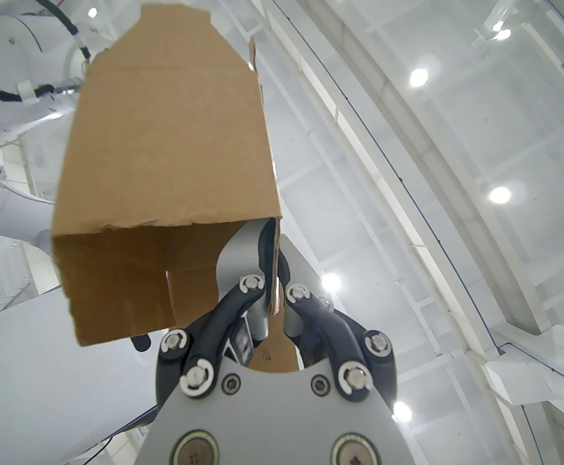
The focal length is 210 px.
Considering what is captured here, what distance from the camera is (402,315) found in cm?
455.4

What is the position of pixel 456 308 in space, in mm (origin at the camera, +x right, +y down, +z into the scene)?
(3700, 1420, 4086)

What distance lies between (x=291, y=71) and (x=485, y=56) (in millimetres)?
3873

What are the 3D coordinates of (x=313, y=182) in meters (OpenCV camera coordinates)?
(0.955, -1.330, 5.092)

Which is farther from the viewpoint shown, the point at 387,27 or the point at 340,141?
the point at 340,141

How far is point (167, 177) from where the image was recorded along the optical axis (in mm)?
107

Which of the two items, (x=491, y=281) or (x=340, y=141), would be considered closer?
(x=491, y=281)

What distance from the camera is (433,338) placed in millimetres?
4365

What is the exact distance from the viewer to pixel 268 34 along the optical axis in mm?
4767

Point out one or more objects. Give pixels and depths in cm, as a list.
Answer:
- carton (167, 145): 11.1 cm

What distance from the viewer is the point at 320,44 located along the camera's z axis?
4.439m

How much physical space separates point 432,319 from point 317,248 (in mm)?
2910

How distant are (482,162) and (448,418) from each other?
5.094 metres

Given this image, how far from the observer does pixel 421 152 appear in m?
4.303

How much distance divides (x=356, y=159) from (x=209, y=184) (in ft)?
18.083

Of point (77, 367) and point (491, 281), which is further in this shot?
point (491, 281)

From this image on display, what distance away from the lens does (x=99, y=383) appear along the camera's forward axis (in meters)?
0.274

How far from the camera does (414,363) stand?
441.2 centimetres
